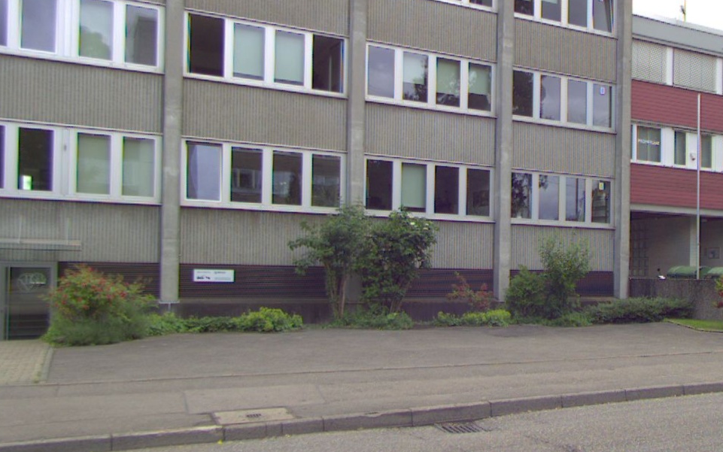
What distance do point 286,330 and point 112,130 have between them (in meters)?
7.21

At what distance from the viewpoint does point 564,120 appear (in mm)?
24496

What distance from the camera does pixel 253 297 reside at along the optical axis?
67.1 feet

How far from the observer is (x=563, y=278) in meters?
21.2

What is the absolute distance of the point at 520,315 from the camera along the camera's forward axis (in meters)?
21.3

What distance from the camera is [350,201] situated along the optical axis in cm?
2137

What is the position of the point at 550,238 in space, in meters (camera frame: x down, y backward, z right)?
(0.32, -21.42, 5.60)

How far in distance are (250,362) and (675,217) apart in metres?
24.0

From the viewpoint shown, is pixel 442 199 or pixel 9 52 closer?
pixel 9 52

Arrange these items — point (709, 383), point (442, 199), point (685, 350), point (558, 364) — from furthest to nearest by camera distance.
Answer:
1. point (442, 199)
2. point (685, 350)
3. point (558, 364)
4. point (709, 383)

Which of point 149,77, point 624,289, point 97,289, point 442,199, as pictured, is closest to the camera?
point 97,289

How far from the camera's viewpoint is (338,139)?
21.8 metres

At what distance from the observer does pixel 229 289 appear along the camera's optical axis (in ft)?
67.9

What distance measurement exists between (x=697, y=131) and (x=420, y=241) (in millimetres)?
14786

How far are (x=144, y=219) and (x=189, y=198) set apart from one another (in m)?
1.19

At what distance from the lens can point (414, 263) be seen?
20.9 m

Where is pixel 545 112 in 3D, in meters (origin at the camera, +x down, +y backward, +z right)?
(-3.70, -24.56, 6.20)

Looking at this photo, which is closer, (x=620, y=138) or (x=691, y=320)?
(x=691, y=320)

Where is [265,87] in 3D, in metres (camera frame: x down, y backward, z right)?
(-3.64, -21.22, -2.52)

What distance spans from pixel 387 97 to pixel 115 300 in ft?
34.6

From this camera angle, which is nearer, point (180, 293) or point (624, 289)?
point (180, 293)

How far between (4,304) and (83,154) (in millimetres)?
6291

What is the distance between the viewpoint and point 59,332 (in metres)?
14.1
